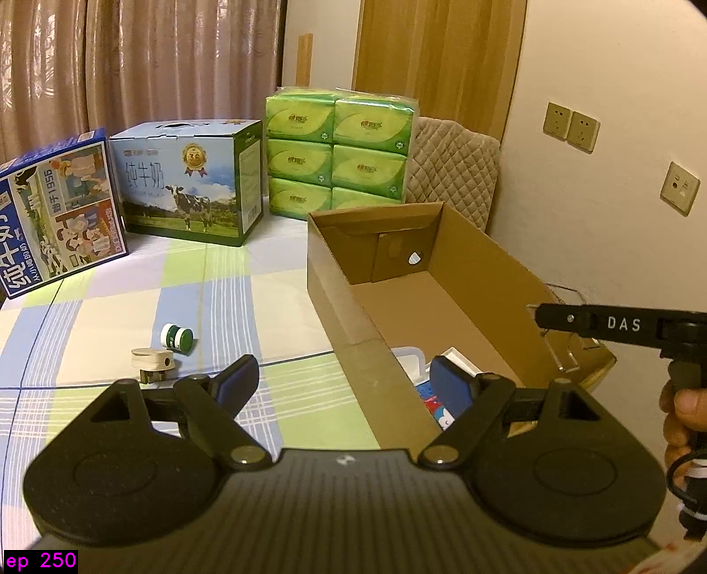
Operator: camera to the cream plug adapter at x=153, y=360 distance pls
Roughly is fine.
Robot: About 0.31 m
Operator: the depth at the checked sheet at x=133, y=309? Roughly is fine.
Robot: About 0.42 m
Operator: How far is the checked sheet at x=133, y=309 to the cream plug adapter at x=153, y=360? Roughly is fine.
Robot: About 0.15 m
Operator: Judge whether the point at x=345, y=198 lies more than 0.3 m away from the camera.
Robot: Yes
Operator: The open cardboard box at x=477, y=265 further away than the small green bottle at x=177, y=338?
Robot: Yes
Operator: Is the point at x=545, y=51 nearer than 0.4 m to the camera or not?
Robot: No
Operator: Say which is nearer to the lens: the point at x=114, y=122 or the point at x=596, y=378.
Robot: The point at x=596, y=378
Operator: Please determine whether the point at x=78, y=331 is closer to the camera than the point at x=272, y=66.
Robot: Yes
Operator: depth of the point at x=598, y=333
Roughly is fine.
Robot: About 0.15 m
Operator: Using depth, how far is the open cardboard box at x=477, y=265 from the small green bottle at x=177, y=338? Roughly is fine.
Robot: About 0.41 m
